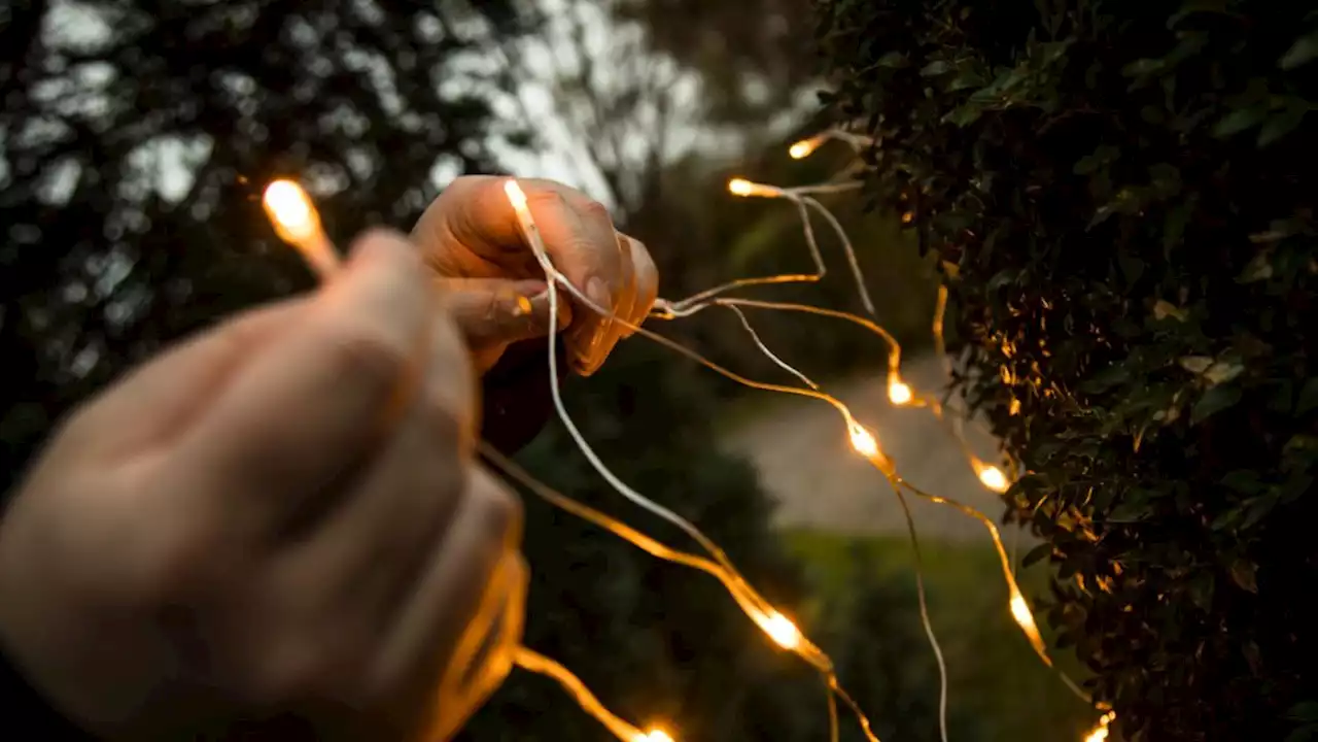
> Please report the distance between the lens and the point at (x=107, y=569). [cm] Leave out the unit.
23.8
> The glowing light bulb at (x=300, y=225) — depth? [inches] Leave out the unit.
10.9
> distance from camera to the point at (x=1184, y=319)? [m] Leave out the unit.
0.331
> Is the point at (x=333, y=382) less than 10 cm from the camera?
No.
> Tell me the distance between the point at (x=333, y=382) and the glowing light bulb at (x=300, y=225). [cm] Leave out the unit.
5.3
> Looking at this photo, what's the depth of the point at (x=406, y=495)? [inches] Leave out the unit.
9.7
